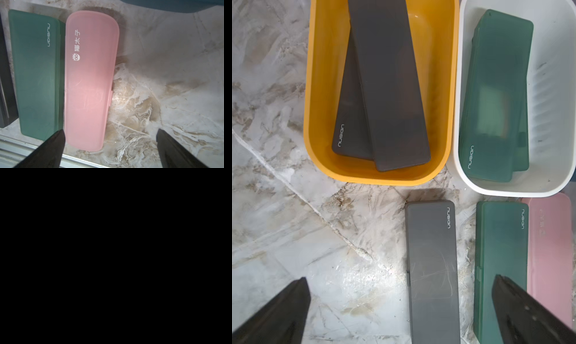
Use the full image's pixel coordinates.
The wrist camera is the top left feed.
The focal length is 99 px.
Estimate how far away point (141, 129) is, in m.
0.18
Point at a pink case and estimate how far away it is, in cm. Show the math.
Location: (91, 77)
Edge pixels: (80, 149), (94, 11)
Size in pixels = sqrt((94 - 80)**2 + (149 - 11)**2) = 139 px
Real size ~ 21.5 cm
Distance from the camera = focal length * real size / size in pixels = 99 * 21.5 / 139 = 15.3 cm
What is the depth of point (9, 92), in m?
0.18
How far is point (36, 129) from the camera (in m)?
0.18
